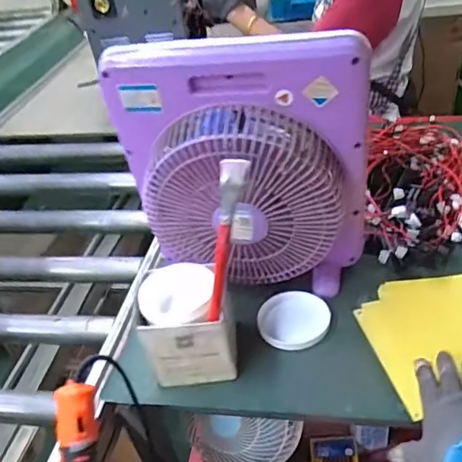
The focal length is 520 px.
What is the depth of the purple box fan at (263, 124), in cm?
68.7
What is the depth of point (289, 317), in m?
0.732
